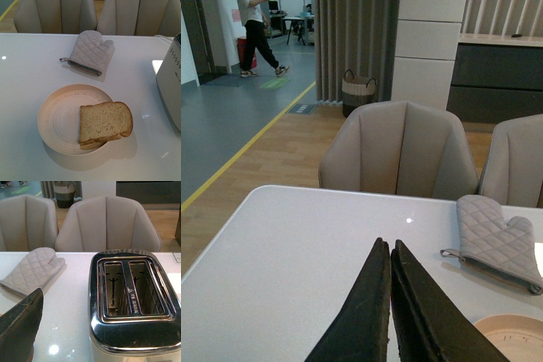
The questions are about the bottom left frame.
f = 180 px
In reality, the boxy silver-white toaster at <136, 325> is 15.1 cm wide.
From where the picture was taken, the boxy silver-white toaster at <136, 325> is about 26.2 cm away.
